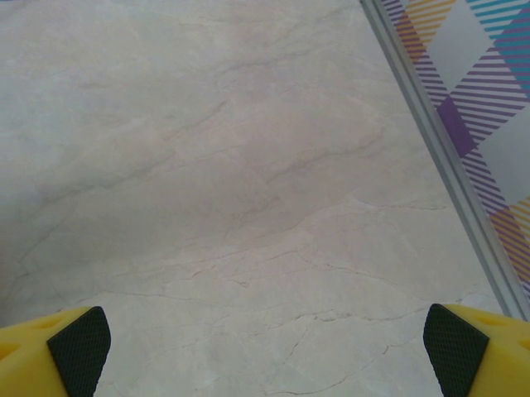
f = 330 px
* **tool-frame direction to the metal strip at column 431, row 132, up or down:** Down.
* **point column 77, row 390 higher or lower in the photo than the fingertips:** Lower.
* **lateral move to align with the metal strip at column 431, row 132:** 23 centimetres to the right.
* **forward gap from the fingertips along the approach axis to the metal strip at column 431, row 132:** 37 centimetres.
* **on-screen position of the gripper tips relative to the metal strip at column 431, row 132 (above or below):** Below.
